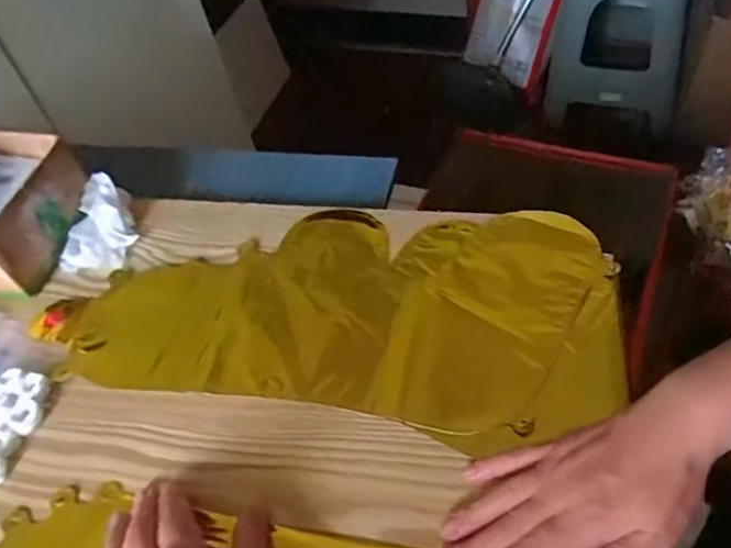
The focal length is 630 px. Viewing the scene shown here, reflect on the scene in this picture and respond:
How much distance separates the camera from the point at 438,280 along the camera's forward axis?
0.509 metres

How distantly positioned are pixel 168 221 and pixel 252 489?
0.286 m

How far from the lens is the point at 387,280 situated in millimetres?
514

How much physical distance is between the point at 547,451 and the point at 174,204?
41.7 cm

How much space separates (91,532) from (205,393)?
0.353 feet

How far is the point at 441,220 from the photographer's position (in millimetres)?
553

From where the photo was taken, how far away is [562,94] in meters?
1.989

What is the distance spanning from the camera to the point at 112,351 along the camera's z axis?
0.519 metres

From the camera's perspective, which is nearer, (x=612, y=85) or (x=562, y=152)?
(x=562, y=152)

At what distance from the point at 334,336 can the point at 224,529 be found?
154 mm

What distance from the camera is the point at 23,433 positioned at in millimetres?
481

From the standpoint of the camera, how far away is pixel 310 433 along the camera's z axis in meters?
0.441

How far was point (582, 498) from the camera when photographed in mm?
331

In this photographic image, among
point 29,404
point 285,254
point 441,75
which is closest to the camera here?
point 29,404

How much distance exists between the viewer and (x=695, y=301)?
74.4 centimetres

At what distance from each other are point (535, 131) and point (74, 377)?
1.887 metres

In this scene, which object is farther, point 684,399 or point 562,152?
point 562,152

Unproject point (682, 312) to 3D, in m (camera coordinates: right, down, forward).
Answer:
(0.409, 0.049, 0.758)

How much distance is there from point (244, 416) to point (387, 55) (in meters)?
1.917

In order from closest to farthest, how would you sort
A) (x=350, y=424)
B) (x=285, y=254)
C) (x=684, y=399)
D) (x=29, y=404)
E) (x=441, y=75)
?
(x=684, y=399), (x=350, y=424), (x=29, y=404), (x=285, y=254), (x=441, y=75)

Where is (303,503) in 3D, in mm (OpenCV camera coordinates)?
(-37, 146, 407)

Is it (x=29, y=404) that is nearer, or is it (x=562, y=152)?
(x=29, y=404)

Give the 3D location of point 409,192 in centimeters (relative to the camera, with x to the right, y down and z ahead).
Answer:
(8.8, -15.2, 119.0)
